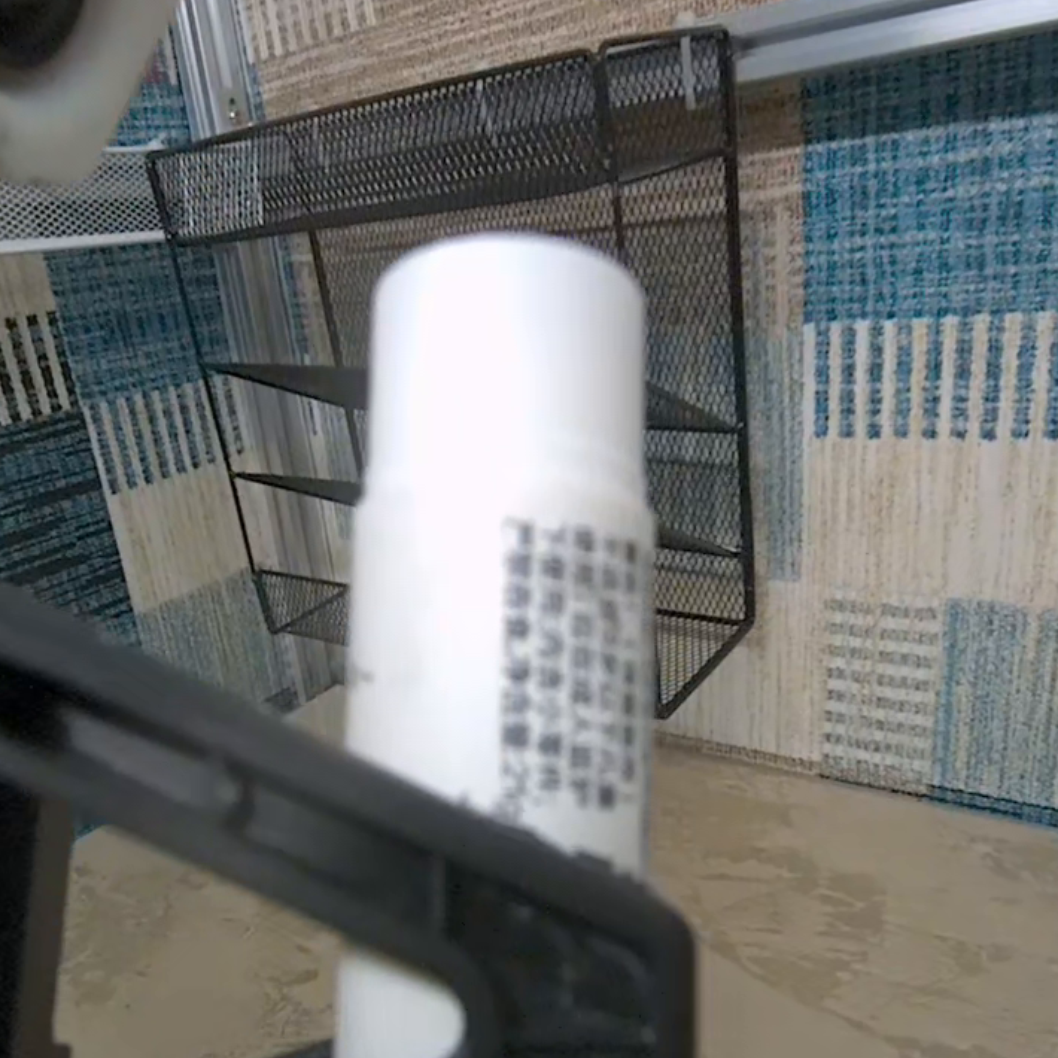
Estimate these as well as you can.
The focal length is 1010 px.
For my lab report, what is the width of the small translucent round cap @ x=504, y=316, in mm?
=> about 21 mm
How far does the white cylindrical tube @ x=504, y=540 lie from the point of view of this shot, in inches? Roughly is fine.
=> about 3 in
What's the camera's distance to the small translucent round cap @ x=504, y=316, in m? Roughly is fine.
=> about 0.07 m
